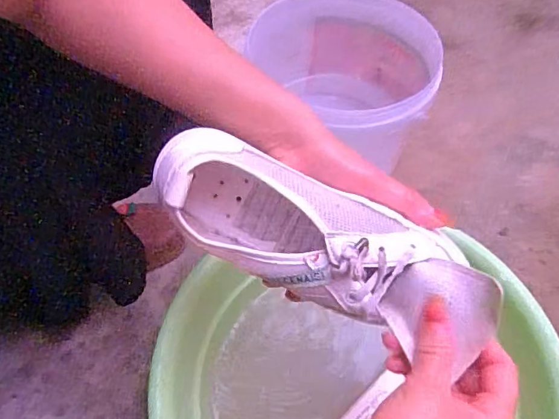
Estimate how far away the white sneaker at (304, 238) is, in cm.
29.7
